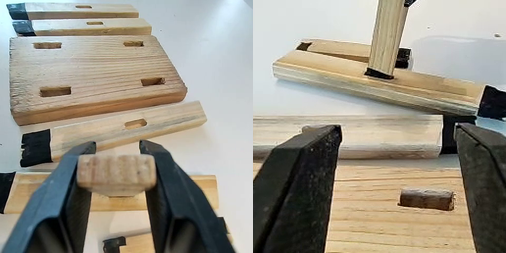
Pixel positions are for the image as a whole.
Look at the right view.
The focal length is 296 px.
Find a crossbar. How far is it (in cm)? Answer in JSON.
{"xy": [396, 6], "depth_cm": 24.1}
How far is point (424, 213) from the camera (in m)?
0.20
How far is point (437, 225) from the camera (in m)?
0.19
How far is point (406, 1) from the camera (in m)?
0.24
